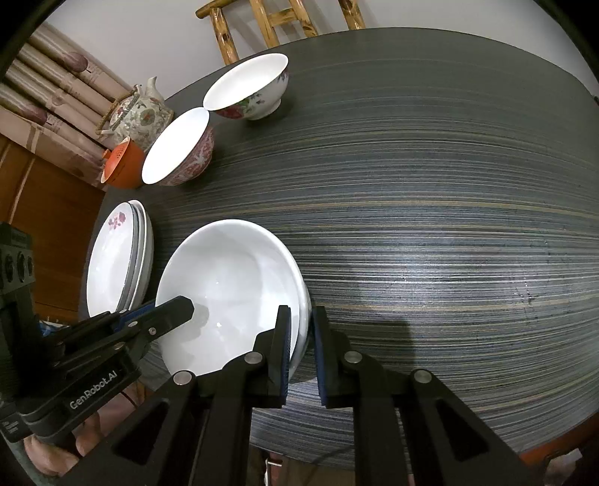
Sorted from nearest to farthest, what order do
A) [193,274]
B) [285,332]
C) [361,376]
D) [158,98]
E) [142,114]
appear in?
[361,376], [285,332], [193,274], [142,114], [158,98]

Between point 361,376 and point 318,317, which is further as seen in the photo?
point 318,317

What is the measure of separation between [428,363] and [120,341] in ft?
0.610

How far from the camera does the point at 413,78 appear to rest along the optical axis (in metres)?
0.188

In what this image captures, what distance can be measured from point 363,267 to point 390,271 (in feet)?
0.064

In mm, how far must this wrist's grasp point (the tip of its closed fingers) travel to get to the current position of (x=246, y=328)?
52

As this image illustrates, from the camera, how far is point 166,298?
14.6 cm

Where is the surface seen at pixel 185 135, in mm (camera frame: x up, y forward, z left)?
(155, 249, 149)

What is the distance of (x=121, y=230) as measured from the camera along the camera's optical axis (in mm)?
263

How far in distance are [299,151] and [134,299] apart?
0.745 ft

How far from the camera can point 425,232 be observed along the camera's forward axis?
0.148 meters

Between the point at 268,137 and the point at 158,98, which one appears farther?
the point at 158,98

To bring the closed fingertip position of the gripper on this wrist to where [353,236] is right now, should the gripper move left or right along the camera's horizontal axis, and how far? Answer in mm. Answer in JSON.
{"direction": "right", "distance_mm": 39}

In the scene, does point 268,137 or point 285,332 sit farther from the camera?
point 268,137

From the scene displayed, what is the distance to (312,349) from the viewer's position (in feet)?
0.507

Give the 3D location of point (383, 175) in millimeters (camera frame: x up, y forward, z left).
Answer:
(63, 170, -69)

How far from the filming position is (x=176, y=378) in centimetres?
6.2

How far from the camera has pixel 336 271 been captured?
6.45 inches

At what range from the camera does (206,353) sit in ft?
0.485

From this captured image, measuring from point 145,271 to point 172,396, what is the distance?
0.197 metres

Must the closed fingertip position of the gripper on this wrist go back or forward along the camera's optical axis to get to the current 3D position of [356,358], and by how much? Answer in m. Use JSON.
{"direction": "back", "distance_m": 0.052}

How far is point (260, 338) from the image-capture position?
0.093 metres

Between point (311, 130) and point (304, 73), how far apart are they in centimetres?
13.3

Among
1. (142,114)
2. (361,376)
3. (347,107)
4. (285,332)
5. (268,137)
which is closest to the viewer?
(361,376)

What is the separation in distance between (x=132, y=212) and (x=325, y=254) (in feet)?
0.733

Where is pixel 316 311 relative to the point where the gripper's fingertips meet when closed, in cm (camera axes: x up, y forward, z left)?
(0.8, -1.8, -0.8)

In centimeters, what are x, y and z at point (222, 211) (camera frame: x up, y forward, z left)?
(4.2, 22.1, 7.6)
